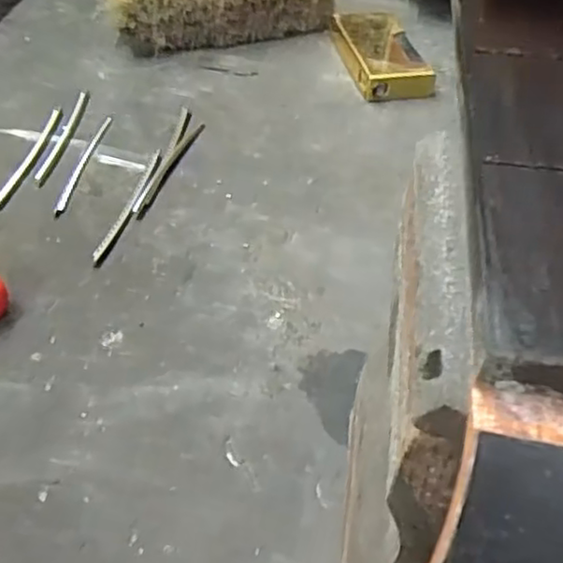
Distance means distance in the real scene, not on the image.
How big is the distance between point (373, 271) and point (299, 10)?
0.185m

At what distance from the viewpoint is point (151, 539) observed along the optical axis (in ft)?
0.579

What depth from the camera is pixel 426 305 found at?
3.94 inches

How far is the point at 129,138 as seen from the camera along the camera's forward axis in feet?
0.986

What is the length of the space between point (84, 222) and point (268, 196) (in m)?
0.073

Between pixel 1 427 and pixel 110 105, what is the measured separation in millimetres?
173

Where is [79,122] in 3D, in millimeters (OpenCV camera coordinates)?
(-91, -72, 306)

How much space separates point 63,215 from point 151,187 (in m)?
0.036

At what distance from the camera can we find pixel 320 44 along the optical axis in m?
0.373

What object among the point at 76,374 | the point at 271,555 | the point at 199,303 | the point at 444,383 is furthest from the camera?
the point at 199,303

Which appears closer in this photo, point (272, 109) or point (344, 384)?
point (344, 384)

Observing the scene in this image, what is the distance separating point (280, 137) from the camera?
1.009ft

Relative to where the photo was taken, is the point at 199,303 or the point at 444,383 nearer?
the point at 444,383

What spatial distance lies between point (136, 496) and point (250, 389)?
0.047 metres

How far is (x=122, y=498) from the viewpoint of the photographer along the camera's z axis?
184 mm

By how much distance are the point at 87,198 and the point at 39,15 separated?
0.165m

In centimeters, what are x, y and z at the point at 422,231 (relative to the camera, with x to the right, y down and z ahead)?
(2.3, -0.8, 11.2)

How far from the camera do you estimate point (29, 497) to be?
0.183 m

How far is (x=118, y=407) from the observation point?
0.204 metres

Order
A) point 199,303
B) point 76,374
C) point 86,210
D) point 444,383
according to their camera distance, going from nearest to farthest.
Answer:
point 444,383 < point 76,374 < point 199,303 < point 86,210

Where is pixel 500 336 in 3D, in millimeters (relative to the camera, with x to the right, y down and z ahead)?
(25, 6, 77)

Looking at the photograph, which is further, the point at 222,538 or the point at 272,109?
the point at 272,109

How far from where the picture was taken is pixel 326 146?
305mm
